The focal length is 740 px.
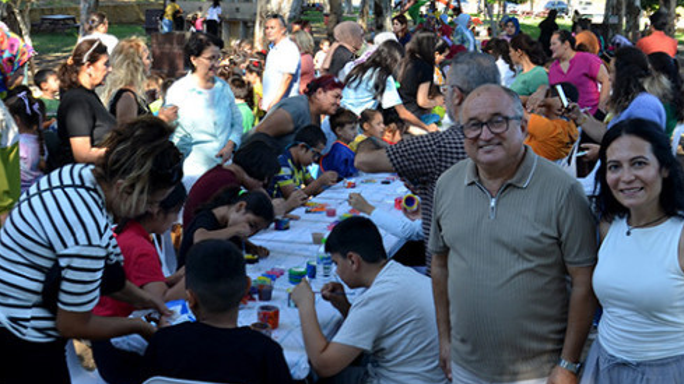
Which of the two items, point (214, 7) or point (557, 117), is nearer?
point (557, 117)

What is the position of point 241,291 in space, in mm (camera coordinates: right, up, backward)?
(-360, -356, -2710)

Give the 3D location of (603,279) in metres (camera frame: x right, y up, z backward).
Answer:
(0.86, -0.29, -2.43)

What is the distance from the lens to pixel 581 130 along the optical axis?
6.83 metres

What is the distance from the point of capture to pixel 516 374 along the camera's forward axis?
104 inches

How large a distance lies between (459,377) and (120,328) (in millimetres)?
1280

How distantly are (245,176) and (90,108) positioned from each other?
1.29 meters

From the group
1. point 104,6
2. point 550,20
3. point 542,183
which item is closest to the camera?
point 542,183

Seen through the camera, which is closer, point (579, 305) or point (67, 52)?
point (579, 305)

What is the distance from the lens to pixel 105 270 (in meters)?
2.91

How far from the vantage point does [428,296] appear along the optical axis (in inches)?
122

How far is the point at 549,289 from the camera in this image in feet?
8.35

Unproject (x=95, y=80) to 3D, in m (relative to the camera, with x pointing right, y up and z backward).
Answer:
(-1.69, 0.77, -5.18)

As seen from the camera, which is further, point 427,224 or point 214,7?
point 214,7

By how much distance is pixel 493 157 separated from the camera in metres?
2.50

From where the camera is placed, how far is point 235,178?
465cm

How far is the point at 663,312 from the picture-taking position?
236cm

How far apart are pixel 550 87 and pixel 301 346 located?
3.74m

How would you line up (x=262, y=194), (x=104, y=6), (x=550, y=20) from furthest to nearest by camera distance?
(x=104, y=6) → (x=550, y=20) → (x=262, y=194)

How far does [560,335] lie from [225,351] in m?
1.17

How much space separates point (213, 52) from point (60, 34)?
28231 mm

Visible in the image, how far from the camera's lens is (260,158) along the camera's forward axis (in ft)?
15.8

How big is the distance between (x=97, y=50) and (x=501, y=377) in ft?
12.4
